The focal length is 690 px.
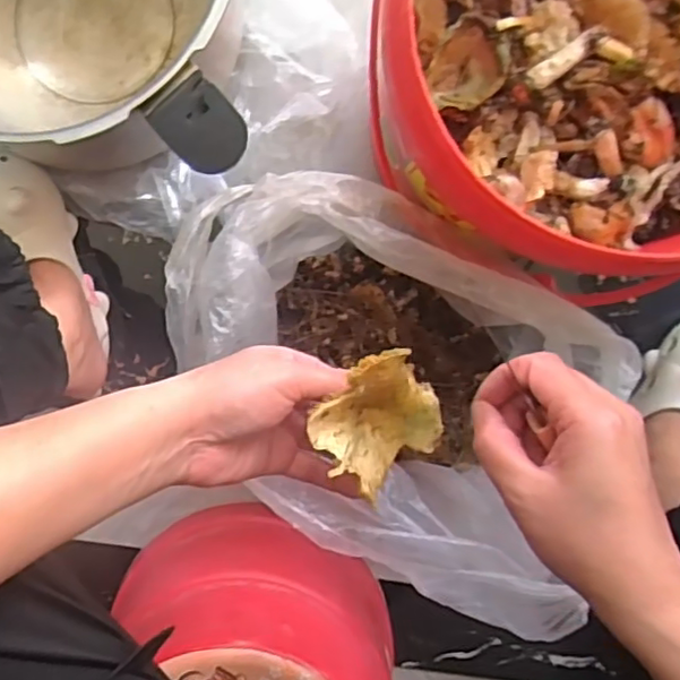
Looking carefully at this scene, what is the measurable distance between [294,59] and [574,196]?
1.055ft

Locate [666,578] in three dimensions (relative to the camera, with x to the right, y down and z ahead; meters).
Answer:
(0.140, 0.103, 0.315)

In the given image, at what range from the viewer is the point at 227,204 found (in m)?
0.562

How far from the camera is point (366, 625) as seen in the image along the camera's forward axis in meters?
0.661

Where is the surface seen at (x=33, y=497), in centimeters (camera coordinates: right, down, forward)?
(-13.8, 7.1, 30.1)

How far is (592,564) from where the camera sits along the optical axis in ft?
1.048

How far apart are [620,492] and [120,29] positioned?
66.4 cm

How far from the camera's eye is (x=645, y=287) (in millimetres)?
584

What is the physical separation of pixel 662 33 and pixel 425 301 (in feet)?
1.058

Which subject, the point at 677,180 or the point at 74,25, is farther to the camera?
the point at 74,25

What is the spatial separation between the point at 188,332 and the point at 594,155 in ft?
1.156

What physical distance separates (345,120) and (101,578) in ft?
1.870

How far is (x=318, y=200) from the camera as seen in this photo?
1.691ft

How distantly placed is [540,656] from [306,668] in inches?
15.65

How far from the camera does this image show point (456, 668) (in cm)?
82.2

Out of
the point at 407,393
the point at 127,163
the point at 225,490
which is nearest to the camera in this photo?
the point at 407,393

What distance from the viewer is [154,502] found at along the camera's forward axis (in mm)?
772

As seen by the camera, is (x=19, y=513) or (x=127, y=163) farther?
(x=127, y=163)

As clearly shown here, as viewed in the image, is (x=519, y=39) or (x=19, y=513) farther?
(x=519, y=39)

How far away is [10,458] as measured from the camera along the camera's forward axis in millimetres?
299

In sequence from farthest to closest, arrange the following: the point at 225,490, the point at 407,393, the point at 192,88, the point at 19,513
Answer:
1. the point at 225,490
2. the point at 192,88
3. the point at 407,393
4. the point at 19,513

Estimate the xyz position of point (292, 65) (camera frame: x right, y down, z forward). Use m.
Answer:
(-0.048, -0.276, 0.682)

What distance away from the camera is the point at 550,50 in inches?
21.00
